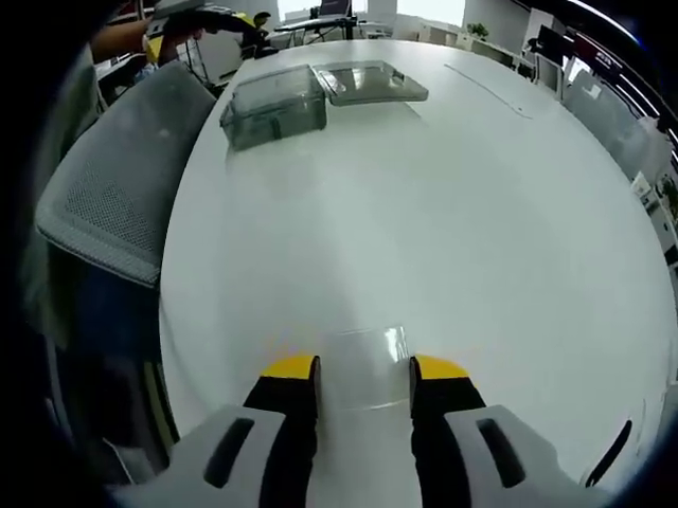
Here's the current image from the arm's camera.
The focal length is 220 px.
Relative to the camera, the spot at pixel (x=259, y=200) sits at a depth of 17.7 centimeters.
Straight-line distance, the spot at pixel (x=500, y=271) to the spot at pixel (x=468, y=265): 2.9 centimeters.
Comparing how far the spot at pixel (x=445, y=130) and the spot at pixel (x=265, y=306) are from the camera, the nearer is the spot at pixel (x=265, y=306).
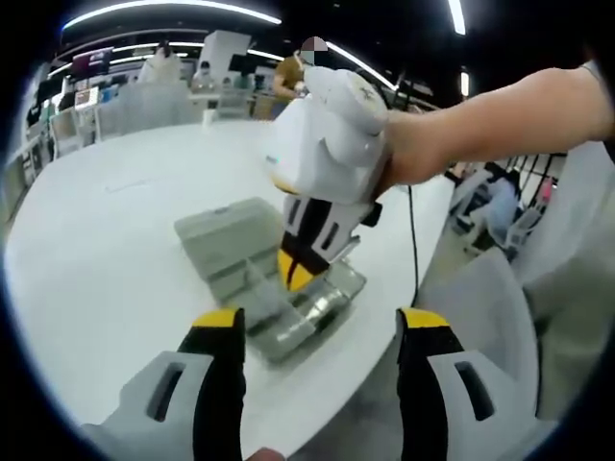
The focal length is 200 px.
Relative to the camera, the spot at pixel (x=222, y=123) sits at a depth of 95.6 centimeters.
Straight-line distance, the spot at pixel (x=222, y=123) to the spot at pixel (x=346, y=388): 121.7 centimeters.
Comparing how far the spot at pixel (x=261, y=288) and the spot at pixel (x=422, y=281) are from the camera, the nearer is the spot at pixel (x=261, y=288).
